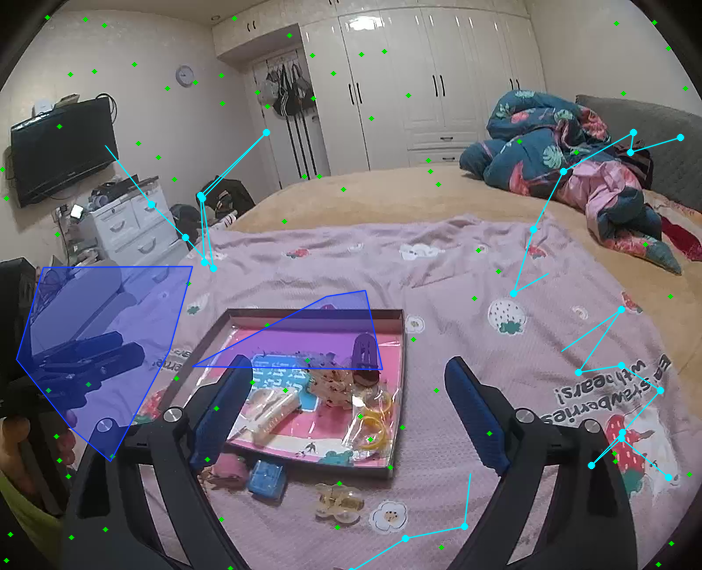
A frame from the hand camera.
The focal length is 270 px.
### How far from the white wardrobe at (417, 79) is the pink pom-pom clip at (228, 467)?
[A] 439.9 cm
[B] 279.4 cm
[B] 279.4 cm

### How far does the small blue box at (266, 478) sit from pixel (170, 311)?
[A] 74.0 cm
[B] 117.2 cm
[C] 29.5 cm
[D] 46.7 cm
[D] 46.7 cm

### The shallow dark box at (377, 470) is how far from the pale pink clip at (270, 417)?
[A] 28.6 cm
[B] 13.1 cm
[B] 13.1 cm

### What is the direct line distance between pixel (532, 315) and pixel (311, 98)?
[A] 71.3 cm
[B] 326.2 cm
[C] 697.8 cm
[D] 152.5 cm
[B] 326.2 cm

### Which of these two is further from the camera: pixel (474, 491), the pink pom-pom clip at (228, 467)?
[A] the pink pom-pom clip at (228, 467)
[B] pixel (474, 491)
[A] the pink pom-pom clip at (228, 467)

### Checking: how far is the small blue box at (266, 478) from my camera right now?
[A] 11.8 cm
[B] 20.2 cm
[B] 20.2 cm

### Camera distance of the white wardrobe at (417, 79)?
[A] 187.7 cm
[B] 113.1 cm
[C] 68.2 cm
[A] 187.7 cm

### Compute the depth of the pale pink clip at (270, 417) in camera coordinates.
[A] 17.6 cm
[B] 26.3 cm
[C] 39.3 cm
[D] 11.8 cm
[B] 26.3 cm

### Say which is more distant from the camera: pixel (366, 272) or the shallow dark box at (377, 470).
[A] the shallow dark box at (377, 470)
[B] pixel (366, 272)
[B] pixel (366, 272)

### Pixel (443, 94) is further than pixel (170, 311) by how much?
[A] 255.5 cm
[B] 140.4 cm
[B] 140.4 cm

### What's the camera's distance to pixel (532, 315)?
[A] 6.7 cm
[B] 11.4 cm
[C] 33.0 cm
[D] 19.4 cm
[C] 33.0 cm

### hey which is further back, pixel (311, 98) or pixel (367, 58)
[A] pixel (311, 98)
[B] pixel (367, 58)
[A] pixel (311, 98)

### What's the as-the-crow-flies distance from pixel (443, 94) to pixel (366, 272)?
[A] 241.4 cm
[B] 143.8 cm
[A] 241.4 cm

